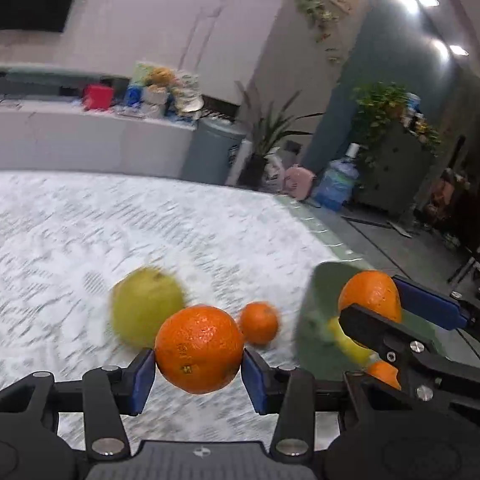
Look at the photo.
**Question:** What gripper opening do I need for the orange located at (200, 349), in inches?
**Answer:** My estimate is 1.7 in.

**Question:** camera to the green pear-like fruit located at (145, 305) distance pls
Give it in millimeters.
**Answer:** The depth is 228 mm.

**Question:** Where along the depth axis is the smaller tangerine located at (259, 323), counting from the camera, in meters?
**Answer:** The camera is 0.296 m from the smaller tangerine located at (259, 323).

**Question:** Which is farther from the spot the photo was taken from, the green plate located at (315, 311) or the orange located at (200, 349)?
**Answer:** The green plate, it's more distant.

